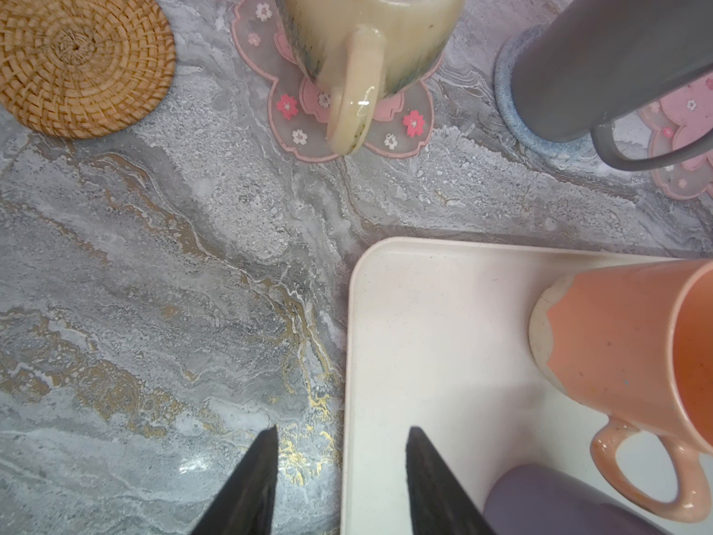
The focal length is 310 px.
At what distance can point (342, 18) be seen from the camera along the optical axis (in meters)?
0.142

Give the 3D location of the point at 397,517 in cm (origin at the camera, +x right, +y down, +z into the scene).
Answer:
(2.6, 15.4, 21.0)

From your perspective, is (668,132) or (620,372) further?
(668,132)

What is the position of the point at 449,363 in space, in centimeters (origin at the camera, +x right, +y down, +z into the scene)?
(6.5, 6.3, 22.6)

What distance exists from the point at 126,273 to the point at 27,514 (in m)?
0.133

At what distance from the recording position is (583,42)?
0.195 meters

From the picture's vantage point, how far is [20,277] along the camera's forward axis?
0.565 ft

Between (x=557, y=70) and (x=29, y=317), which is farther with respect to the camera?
(x=557, y=70)

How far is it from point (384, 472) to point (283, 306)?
0.402ft

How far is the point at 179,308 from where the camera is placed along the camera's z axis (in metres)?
0.190

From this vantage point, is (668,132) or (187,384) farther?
(668,132)

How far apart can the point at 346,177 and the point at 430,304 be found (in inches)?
4.06

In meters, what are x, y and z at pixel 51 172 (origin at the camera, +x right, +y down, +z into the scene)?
(-0.183, -0.053, 0.179)

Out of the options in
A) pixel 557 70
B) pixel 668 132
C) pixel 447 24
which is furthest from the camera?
pixel 668 132

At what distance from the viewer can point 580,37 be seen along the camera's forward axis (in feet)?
0.646

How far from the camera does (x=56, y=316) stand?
17.5cm

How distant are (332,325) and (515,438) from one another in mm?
155

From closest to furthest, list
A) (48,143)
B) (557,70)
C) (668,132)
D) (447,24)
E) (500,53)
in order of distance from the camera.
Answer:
(447,24) → (48,143) → (557,70) → (500,53) → (668,132)

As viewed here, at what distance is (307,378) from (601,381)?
0.170 metres

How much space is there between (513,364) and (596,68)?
186 mm

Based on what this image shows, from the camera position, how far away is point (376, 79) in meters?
0.145

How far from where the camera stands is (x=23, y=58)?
175 mm

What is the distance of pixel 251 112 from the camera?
0.209 m
